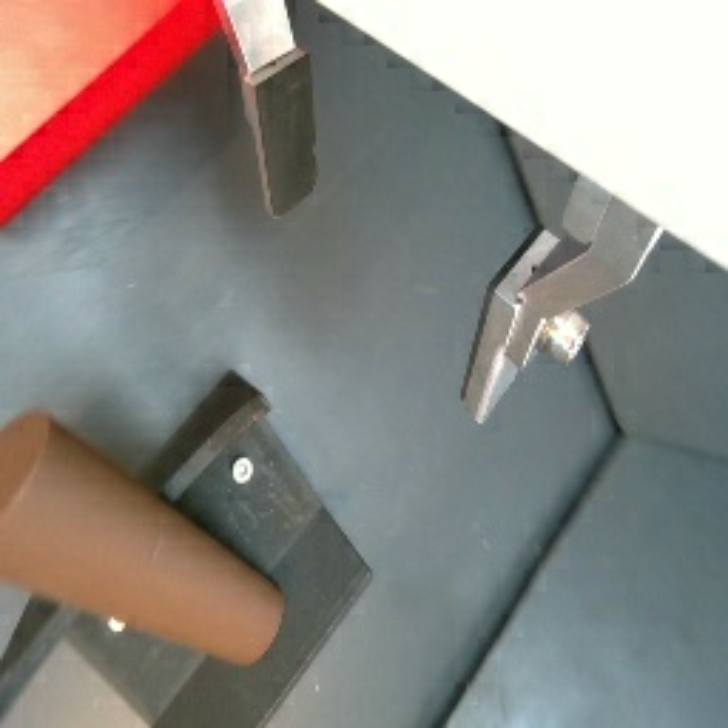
How far away from the viewer does pixel (106, 573) sit? Give it in mm. The depth is 132 mm.
How far away from the viewer does pixel (126, 447) sit? Give it in mm. The depth is 216 mm.
How far away from the viewer does pixel (496, 601) sit? Give it in mm. The depth is 318 mm.
How far away from the viewer does pixel (513, 183) sit? Give it in mm. The depth is 302 mm.
